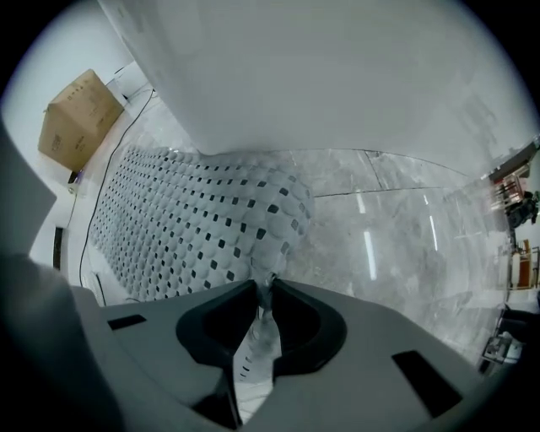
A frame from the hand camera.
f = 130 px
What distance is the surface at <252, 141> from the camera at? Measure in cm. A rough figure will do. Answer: It's roughly 20 centimeters from the lens.
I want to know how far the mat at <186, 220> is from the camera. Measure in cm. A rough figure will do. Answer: Approximately 15 centimeters.
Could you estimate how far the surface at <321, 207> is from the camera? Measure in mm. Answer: It's 189 millimeters away.
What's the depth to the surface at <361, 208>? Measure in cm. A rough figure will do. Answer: 19 centimeters.
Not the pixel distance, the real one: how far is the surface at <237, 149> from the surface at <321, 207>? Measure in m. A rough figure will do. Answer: Roughly 0.18 meters.
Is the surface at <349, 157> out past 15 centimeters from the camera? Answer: yes
